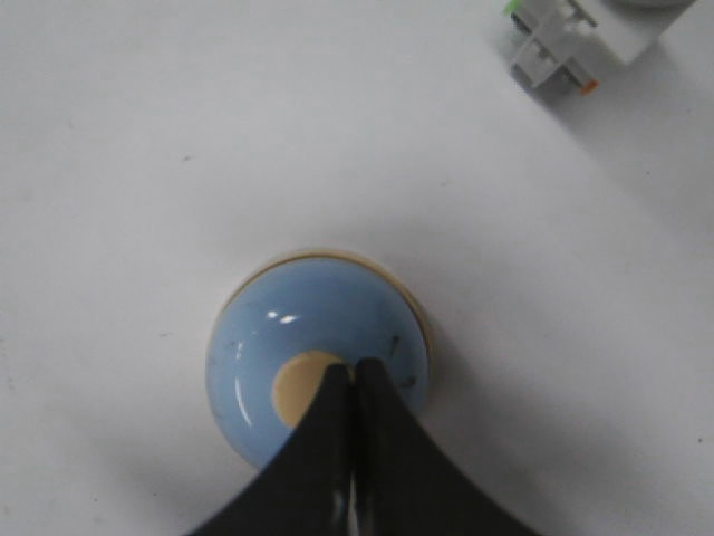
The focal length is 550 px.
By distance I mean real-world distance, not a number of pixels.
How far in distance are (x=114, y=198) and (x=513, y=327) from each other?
0.410 ft

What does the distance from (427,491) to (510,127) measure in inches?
4.85

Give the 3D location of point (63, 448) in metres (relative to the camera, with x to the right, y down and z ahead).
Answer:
(-0.086, 0.057, 0.164)

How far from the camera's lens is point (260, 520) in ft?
0.204

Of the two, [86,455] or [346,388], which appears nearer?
[346,388]

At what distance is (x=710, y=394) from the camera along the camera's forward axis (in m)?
0.172

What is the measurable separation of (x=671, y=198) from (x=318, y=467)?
0.145 metres

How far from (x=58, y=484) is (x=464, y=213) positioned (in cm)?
14.5

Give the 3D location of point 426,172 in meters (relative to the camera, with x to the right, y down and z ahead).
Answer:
(0.022, -0.025, 0.165)

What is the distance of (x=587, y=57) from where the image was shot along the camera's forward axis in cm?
12.7

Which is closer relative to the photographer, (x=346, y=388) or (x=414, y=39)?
(x=346, y=388)

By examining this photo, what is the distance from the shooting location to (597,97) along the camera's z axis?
166 mm

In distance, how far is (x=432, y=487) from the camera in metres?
0.071

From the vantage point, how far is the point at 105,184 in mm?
161

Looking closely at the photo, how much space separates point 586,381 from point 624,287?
3.1cm

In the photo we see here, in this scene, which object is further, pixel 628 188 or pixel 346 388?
pixel 628 188

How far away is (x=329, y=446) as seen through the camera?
8.1 centimetres

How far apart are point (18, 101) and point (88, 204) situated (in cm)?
3.5

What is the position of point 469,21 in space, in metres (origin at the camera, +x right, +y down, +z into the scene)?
(0.034, -0.069, 0.163)

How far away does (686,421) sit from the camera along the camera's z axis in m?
0.172

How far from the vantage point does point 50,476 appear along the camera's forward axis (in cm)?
16.4
